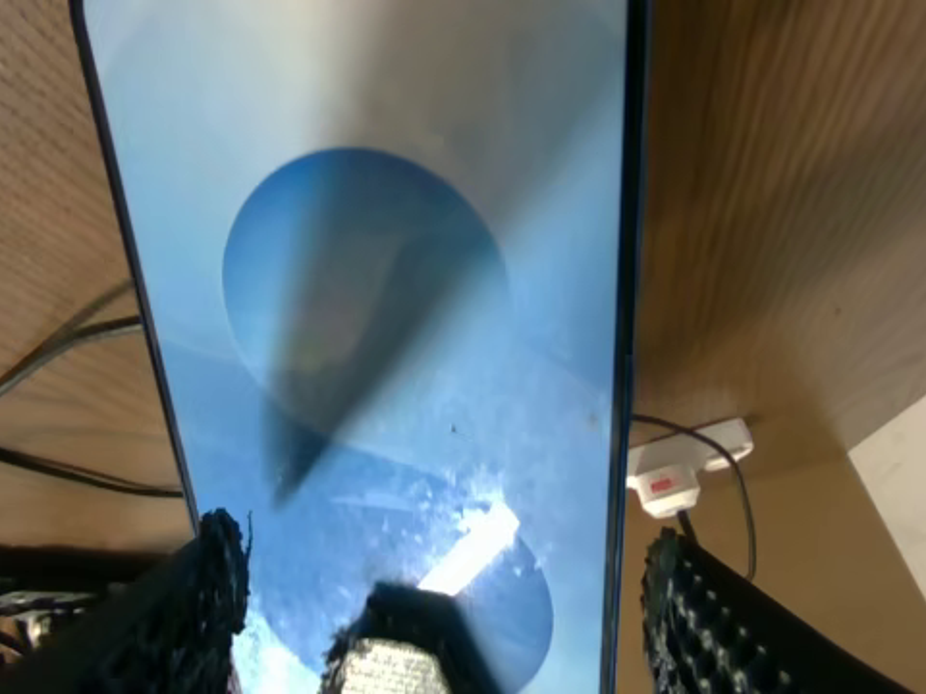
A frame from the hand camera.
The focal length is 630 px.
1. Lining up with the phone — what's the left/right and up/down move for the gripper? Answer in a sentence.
The alignment correction needed for the phone in the gripper's frame is 0.7 cm left and 5.2 cm up.
